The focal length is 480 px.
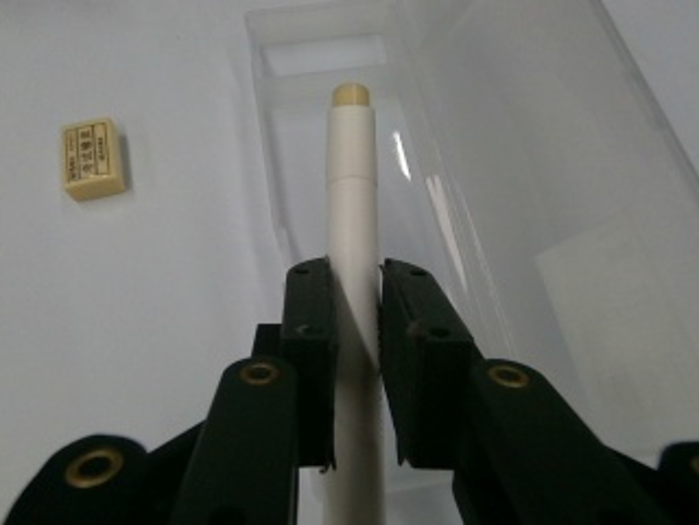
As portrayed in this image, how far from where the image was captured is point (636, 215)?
216 millimetres

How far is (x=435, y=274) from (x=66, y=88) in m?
0.197

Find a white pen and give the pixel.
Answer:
(352, 206)

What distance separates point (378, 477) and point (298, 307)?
0.033 metres

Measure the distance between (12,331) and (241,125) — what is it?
130mm

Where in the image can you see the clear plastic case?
[455, 165]

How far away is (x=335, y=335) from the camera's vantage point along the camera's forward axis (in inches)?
2.99

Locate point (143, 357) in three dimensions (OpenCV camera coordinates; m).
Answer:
(-0.079, 0.036, 0.175)

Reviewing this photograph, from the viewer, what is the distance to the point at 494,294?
0.644ft

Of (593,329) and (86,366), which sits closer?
(86,366)

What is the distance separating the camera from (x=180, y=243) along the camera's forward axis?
0.636 feet

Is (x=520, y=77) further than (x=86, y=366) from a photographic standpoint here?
Yes

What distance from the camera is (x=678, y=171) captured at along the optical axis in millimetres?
227

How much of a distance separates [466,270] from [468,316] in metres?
0.020

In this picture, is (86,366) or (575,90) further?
(575,90)

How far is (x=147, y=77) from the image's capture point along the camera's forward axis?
227mm

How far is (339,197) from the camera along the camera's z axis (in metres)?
0.092

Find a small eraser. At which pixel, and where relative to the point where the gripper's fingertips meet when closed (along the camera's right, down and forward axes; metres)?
(97, 160), offset (-0.105, -0.050, 0.079)

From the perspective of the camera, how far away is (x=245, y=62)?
0.235 metres

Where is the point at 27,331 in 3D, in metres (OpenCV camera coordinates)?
(-0.126, 0.027, 0.175)
